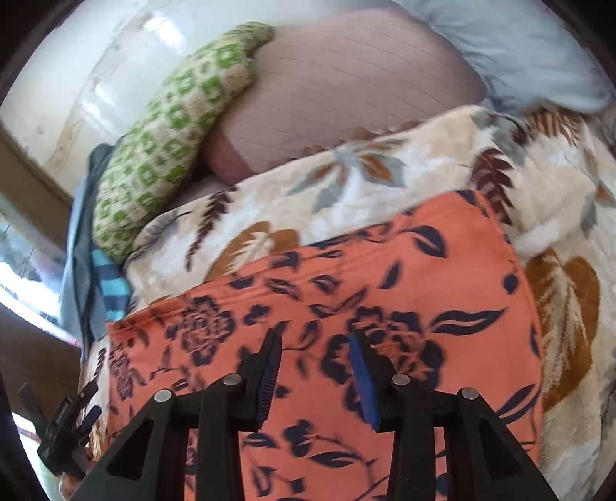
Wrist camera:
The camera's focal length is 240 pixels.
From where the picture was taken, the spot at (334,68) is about 10.6 in away.
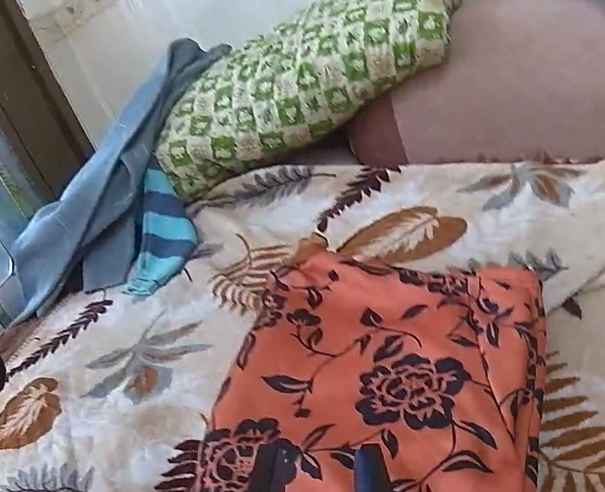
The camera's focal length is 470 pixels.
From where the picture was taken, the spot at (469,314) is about 13.6 in away.
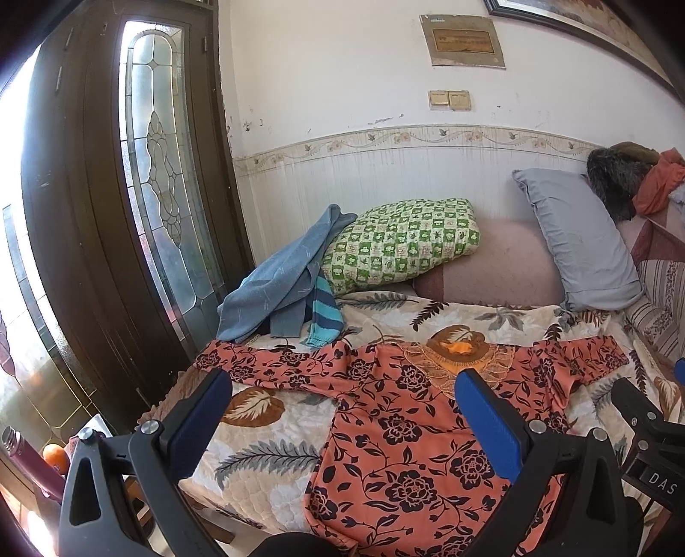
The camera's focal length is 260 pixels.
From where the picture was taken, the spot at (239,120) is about 43.0 in away.
